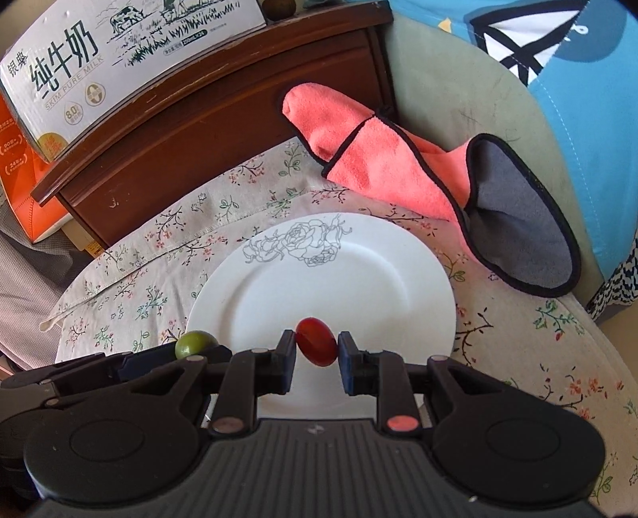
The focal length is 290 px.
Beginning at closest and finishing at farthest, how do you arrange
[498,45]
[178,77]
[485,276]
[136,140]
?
[498,45], [485,276], [178,77], [136,140]

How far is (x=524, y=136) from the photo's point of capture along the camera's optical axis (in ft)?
0.537

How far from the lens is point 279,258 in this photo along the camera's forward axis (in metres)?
0.264

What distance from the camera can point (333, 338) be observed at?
0.138m

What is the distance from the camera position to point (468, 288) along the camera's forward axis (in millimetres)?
198

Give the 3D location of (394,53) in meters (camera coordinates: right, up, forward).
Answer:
(0.094, 0.254, 0.275)

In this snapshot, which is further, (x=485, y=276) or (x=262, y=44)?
(x=262, y=44)

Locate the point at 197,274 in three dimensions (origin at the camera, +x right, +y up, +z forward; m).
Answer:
(-0.121, -0.007, 0.291)

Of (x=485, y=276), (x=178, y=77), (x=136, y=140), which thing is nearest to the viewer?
(x=485, y=276)

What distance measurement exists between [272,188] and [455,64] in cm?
23.3

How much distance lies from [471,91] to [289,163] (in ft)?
0.698

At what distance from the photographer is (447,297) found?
18.6 centimetres

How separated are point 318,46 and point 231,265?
254mm

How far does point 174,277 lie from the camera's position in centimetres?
30.0

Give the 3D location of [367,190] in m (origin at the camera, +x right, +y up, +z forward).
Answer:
(0.054, 0.080, 0.296)

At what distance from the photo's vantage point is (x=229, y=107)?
286mm

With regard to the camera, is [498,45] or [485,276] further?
[485,276]

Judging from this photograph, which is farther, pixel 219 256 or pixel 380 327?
pixel 219 256

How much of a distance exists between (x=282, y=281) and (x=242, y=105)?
8.05 inches

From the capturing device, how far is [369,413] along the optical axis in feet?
0.506

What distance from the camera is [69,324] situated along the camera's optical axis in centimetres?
32.6

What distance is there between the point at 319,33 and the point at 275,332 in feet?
0.970

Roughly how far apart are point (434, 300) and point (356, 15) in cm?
29.7
